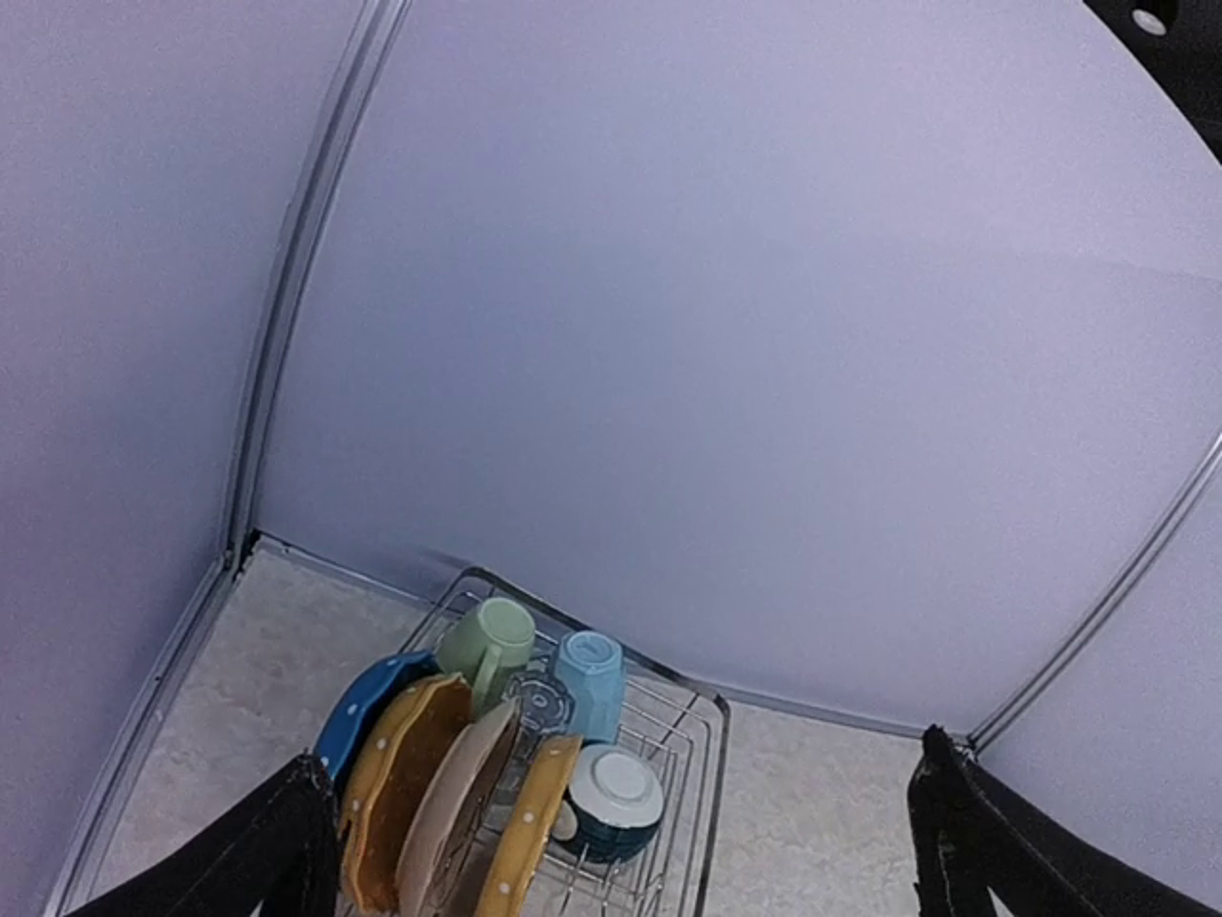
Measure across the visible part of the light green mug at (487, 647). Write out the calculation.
Physical size ≈ 6.7 cm
Endpoints: (460, 620), (513, 673)
Apparent size = √((513 - 460)² + (673 - 620)²) = 75 px
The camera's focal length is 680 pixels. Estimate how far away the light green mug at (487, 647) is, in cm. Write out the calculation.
Distance from the camera = focal length · physical size / apparent size = 680 · 6.7 / 75 = 60.7 cm
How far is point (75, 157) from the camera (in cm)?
18.9
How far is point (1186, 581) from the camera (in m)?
0.74
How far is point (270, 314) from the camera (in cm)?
53.2
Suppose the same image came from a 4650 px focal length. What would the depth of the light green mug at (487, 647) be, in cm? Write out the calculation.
Distance from the camera = focal length · physical size / apparent size = 4650 · 6.7 / 75 = 415.4 cm
